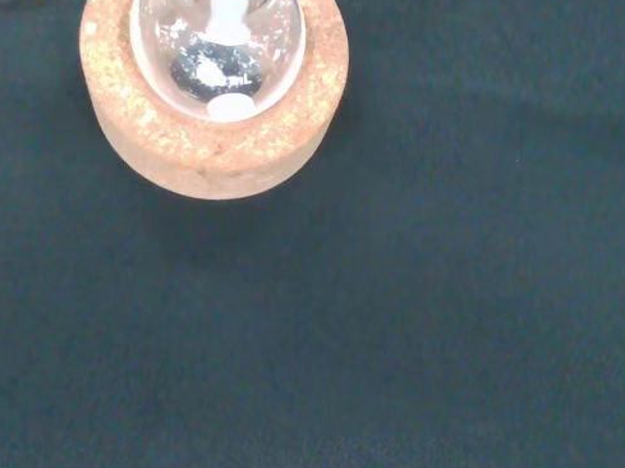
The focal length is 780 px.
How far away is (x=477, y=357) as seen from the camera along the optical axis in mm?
250

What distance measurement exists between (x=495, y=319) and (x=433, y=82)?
8.4 centimetres

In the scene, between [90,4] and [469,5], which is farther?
[469,5]

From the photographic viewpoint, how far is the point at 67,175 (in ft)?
0.791

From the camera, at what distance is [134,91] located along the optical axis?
0.220 meters

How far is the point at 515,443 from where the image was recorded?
9.63 inches

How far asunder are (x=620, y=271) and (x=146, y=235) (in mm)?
158

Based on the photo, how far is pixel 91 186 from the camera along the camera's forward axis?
24.2cm

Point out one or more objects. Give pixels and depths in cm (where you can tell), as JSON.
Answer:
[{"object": "flask", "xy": [220, 47], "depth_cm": 21.5}, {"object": "cork ring", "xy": [212, 137]}]

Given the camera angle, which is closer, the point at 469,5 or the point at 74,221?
the point at 74,221

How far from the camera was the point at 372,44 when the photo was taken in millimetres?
272

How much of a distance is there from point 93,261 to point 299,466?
8.7 cm

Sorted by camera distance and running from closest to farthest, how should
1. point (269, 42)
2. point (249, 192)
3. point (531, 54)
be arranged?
1. point (269, 42)
2. point (249, 192)
3. point (531, 54)

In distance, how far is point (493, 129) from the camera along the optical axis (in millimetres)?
272

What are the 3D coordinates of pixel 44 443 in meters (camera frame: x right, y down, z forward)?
(-0.076, 0.059, 0.221)

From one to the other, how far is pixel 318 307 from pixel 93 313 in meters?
0.068

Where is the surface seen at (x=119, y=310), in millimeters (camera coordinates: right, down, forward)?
(-58, 23, 233)

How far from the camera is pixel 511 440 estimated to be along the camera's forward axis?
245 millimetres
